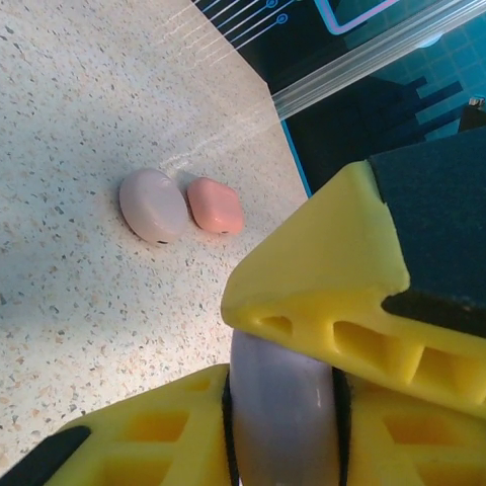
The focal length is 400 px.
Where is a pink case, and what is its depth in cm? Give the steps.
Position in the image: (216, 208)
Opposite edges: (207, 178), (223, 233)
Size in pixels = √((223 - 207)² + (233 - 178)²) = 57 px
Actual size ≈ 4.4 cm
Depth = focal length · actual size / size in pixels = 400 · 4.4 / 57 = 30.9 cm
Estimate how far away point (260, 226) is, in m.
0.428
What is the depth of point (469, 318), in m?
0.050
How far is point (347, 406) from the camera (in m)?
0.070
